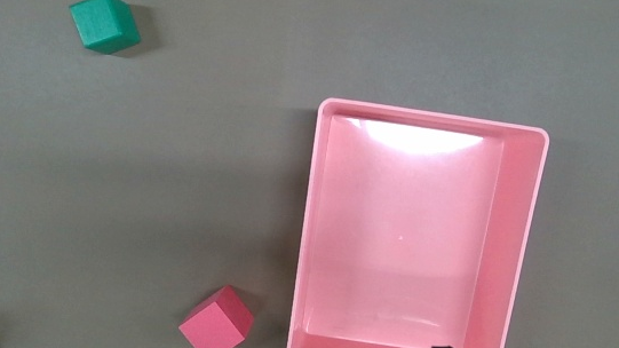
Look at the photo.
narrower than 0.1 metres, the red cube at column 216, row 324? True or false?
true
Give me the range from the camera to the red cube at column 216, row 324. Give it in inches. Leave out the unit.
21
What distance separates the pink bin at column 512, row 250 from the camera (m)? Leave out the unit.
0.49
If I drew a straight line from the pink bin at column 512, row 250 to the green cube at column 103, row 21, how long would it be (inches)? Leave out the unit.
21
